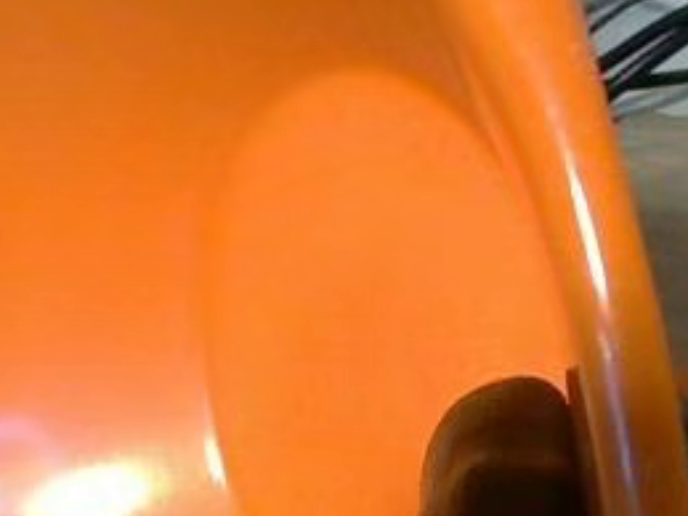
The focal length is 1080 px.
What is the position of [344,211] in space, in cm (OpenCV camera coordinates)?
(0.0, -0.6, 14.7)

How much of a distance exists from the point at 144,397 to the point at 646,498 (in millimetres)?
153

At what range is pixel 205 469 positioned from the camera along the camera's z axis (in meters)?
0.20

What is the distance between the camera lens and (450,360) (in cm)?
13.0

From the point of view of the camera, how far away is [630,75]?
1.317 feet

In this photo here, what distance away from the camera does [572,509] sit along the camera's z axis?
0.07 metres

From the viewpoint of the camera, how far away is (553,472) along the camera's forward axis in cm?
7.1

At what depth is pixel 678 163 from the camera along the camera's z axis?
0.35 meters

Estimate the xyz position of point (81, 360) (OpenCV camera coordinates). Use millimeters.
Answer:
(-47, 19, 203)

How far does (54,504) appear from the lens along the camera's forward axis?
0.678ft

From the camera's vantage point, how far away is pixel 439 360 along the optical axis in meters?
0.13

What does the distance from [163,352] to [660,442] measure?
14.8 centimetres

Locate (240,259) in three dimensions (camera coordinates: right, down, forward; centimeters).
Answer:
(-1.6, 0.1, 17.5)

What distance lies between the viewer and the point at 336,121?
0.14m
